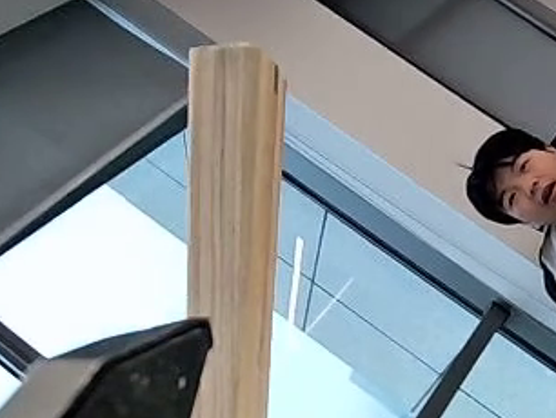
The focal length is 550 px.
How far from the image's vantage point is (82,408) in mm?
66

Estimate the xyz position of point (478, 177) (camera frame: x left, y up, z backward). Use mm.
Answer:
(-405, 69, -1093)

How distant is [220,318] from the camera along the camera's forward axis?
13.6 centimetres

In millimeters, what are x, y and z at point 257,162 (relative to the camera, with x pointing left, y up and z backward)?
(4, 10, -135)

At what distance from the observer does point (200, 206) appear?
0.137 m

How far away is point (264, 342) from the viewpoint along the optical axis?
14.1 centimetres

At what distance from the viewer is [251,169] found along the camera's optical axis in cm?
13.5

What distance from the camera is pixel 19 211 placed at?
1882mm

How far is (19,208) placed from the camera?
1.889 metres

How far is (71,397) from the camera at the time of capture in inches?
2.64

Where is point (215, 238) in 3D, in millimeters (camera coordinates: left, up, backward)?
(14, -7, -136)

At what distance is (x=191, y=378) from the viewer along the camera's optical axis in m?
0.094
